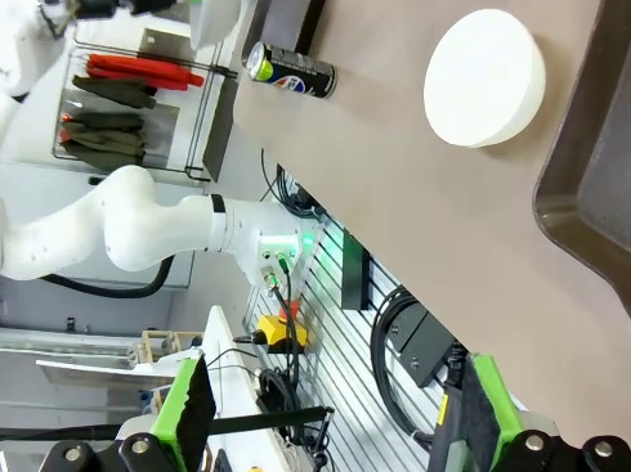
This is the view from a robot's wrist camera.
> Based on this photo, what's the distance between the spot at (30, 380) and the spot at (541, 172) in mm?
4522 millimetres.
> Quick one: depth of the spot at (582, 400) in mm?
276 millimetres.
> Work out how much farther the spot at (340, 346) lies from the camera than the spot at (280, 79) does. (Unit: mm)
227 millimetres.
